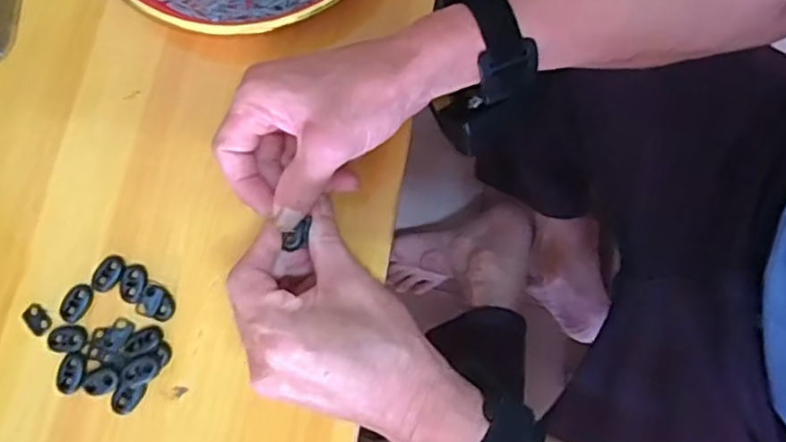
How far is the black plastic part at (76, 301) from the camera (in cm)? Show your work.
Opposite edges: (88, 283), (65, 321)
True size ≈ 2.7 cm
Size in pixels = √((88 − 65)² + (321 − 283)²) = 44 px
Focal length ≈ 640 px
Distance from the camera = focal length × true size / size in pixels = 640 × 2.7 / 44 = 39.3 cm
